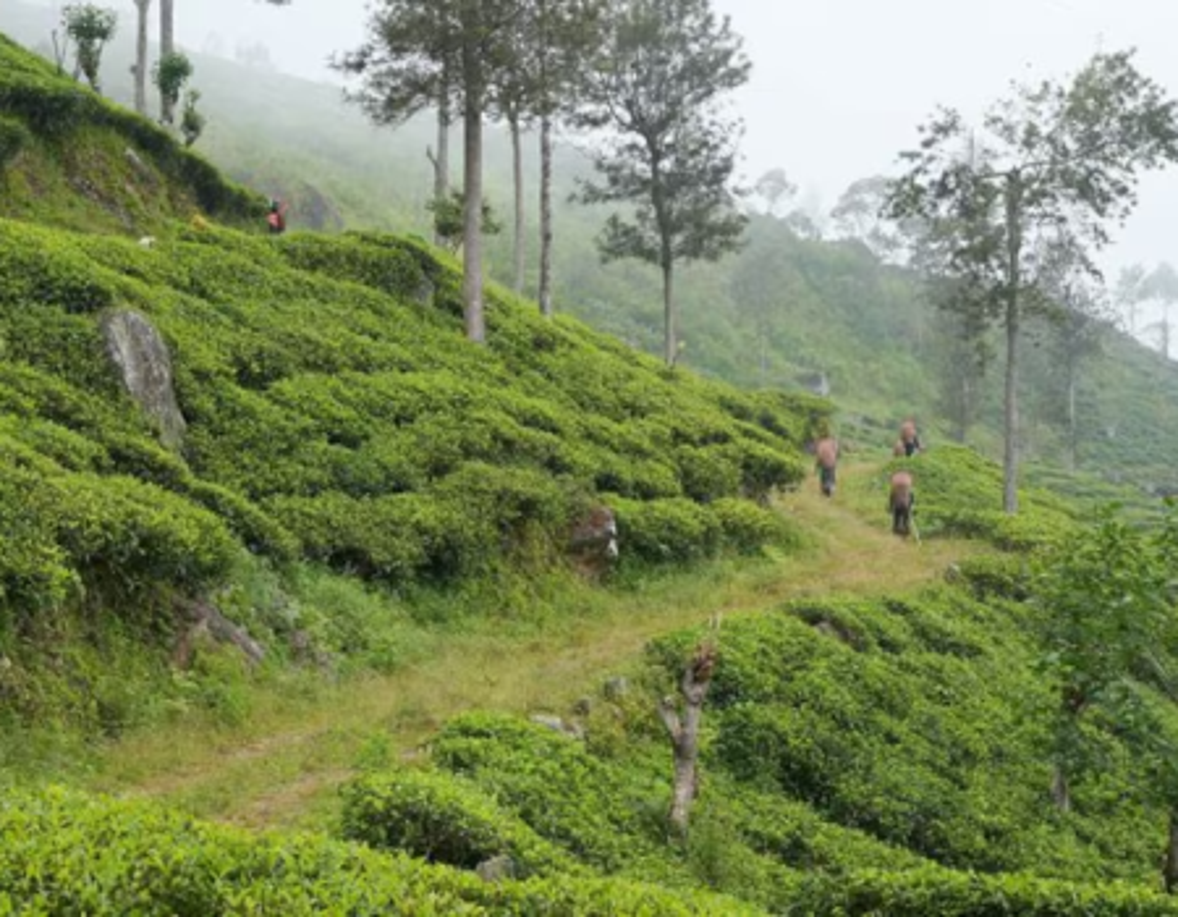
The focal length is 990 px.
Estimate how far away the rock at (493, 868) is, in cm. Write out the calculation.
Endpoints: (475, 871), (515, 864)
True span ≈ 31.5 cm
Span in pixels = √((515 − 475)² + (871 − 864)²) = 41 px
Depth = focal length × true span ÷ span in pixels = 990 × 31.5 ÷ 41 = 760.6 cm
